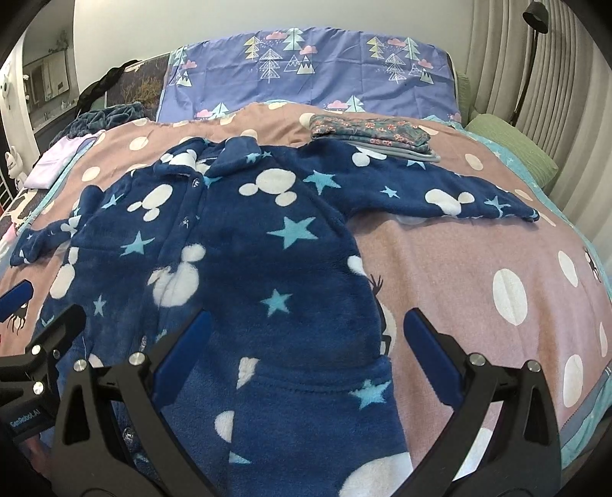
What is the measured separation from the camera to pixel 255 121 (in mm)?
664

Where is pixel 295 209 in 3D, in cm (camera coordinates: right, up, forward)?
(-1.5, 4.3, 29.2)

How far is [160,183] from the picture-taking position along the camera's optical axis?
0.35 meters

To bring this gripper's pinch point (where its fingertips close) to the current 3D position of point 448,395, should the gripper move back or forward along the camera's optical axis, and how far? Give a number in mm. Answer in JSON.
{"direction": "back", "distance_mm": 69}

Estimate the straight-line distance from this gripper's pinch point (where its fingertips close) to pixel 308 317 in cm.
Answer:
5.9

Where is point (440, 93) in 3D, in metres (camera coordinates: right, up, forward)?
(0.662, 0.743, 0.849)

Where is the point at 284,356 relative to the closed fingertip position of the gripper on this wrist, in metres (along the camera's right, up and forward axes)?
(-0.018, -0.049, 0.034)

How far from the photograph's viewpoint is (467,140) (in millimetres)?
628

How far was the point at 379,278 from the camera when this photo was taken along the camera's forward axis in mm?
228

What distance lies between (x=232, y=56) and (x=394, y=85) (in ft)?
2.58

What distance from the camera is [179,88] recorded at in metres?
0.83

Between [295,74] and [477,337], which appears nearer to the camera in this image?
[477,337]

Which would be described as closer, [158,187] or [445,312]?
[445,312]

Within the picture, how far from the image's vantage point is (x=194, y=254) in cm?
24.0

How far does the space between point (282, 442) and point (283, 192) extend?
11.40 inches

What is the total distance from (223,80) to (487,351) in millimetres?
1254

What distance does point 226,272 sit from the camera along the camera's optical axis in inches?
8.76

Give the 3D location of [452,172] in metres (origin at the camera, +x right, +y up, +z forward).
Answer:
(0.262, 0.128, 0.353)

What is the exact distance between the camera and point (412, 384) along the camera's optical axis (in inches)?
6.26

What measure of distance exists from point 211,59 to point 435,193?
117.0 centimetres

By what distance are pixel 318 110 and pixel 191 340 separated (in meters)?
0.77

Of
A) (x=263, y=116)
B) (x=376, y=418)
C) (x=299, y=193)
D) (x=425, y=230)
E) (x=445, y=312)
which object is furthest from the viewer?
(x=263, y=116)

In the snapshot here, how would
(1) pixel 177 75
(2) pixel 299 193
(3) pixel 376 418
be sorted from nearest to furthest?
(3) pixel 376 418
(2) pixel 299 193
(1) pixel 177 75

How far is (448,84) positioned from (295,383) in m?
1.35

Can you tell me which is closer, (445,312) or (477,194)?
(445,312)

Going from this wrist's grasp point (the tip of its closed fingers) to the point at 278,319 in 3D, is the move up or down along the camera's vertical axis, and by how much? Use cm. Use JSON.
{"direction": "down", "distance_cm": 2.5}

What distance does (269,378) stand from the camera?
5.98 inches
